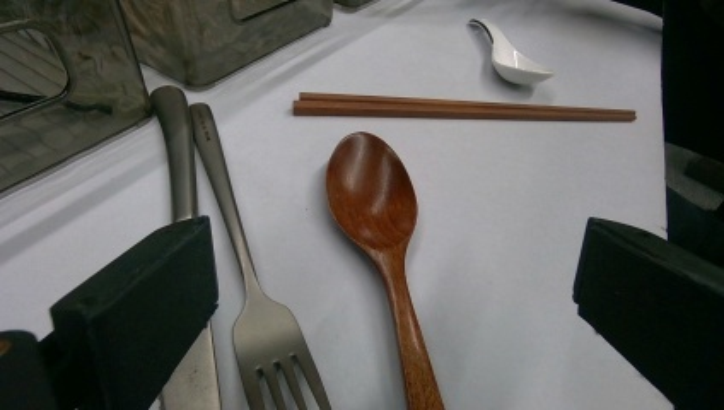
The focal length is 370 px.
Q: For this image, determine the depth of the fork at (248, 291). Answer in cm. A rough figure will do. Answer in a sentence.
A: The camera sees the fork at (248, 291) at a depth of 14 centimetres.
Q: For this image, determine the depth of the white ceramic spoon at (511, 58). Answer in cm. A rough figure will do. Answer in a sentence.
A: The camera sees the white ceramic spoon at (511, 58) at a depth of 28 centimetres.
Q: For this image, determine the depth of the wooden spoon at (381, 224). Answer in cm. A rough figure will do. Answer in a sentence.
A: The camera sees the wooden spoon at (381, 224) at a depth of 16 centimetres.
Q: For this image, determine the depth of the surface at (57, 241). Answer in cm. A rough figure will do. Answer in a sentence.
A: The camera sees the surface at (57, 241) at a depth of 15 centimetres.
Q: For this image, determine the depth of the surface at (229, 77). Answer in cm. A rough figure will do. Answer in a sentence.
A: The camera sees the surface at (229, 77) at a depth of 24 centimetres.
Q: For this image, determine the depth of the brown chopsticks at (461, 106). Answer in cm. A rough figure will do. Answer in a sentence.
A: The camera sees the brown chopsticks at (461, 106) at a depth of 24 centimetres.
